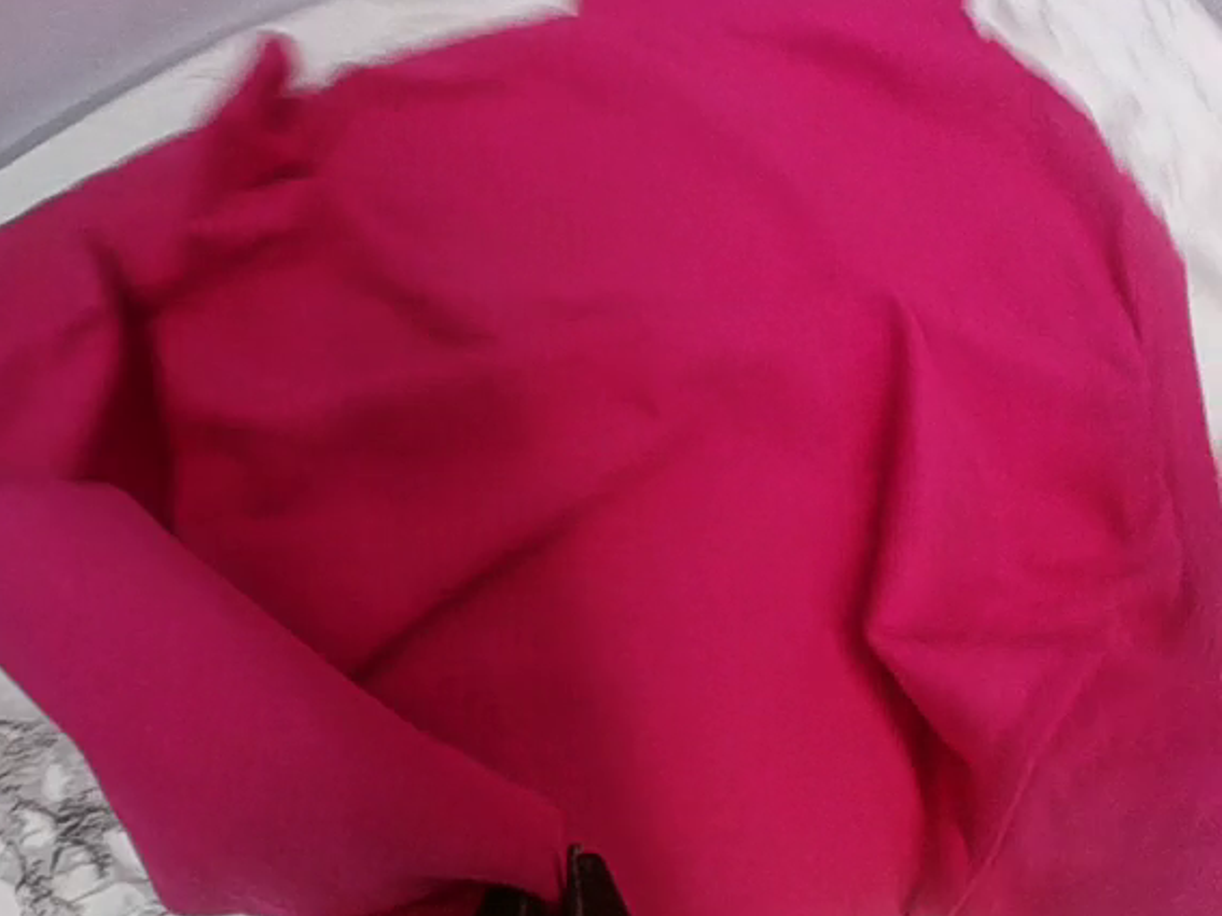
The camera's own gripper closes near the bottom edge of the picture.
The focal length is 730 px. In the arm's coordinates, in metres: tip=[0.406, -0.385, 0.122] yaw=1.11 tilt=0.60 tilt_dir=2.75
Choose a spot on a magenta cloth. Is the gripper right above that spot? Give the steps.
Magenta cloth: at (630, 427)
Spot straight below the gripper: (552, 884)
Gap right in the image: about 0.019 m
Gap up in the image: about 0.097 m
Image right, in the arm's axes = (cos(yaw), sin(yaw)) = (cos(1.11), sin(1.11)) = (0.445, 0.896)
Image up, in the arm's axes = (-sin(yaw), cos(yaw)) = (-0.896, 0.445)
Move = gap right * image right + gap up * image up = 0.019 * (0.445, 0.896) + 0.097 * (-0.896, 0.445) = (-0.078, 0.060) m
Goal = tip + move = (0.406, -0.385) + (-0.078, 0.060) = (0.328, -0.325) m
Length of the move = sqrt((-0.078)^2 + 0.060^2) = 0.098 m
Lined up (within 0.02 m)? 0.098 >= 0.02, so no
